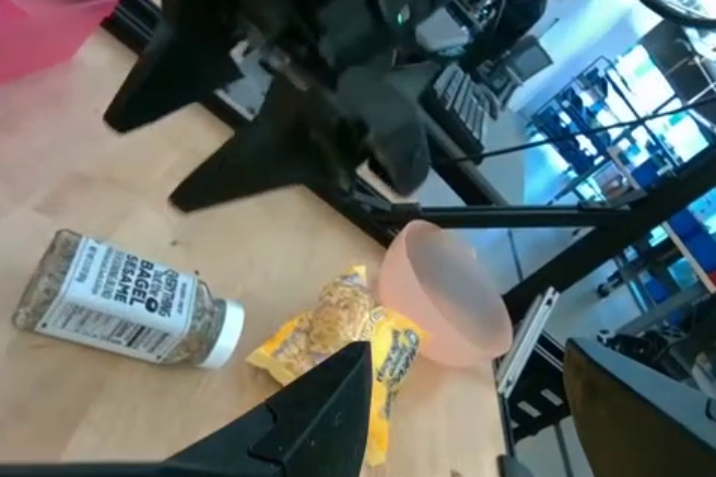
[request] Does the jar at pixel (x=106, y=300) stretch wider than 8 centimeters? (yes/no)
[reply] no
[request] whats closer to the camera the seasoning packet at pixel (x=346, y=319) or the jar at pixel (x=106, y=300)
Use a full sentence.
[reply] Of the seasoning packet at pixel (x=346, y=319) and the jar at pixel (x=106, y=300), the shallower in depth is the jar.
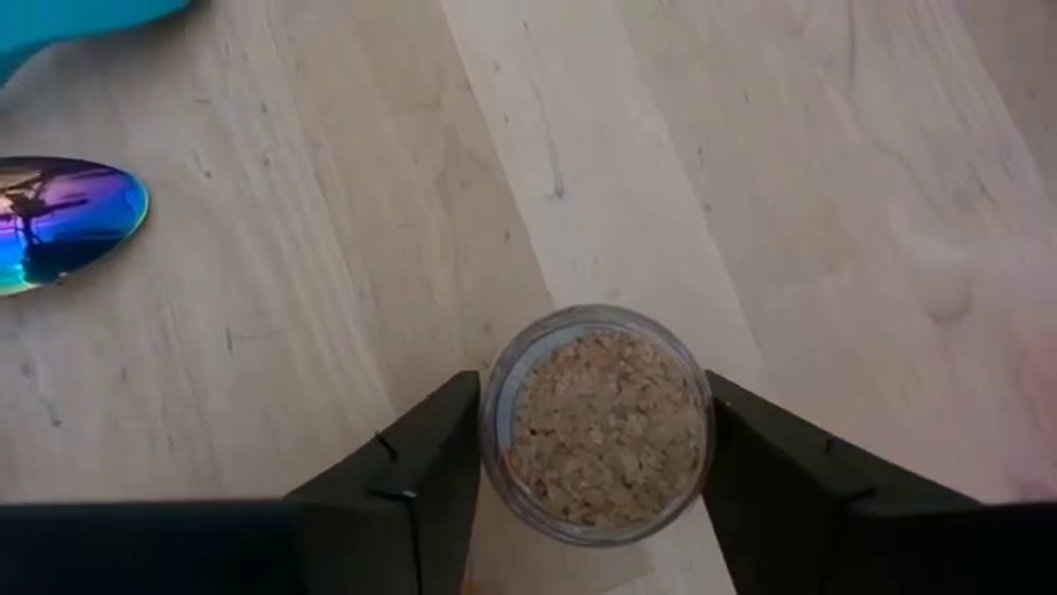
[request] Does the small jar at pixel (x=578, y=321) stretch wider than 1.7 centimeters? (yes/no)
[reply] yes
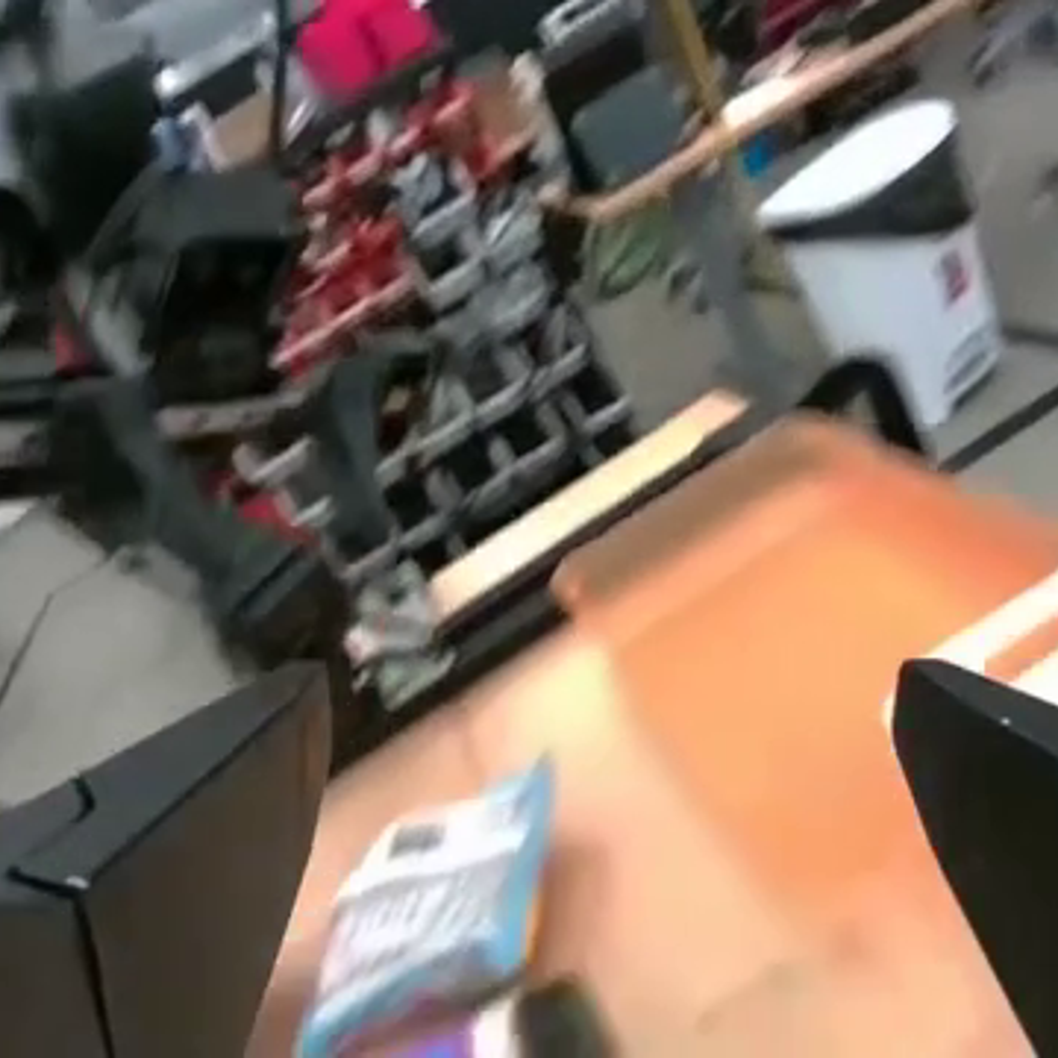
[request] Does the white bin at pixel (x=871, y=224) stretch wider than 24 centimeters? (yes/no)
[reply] yes
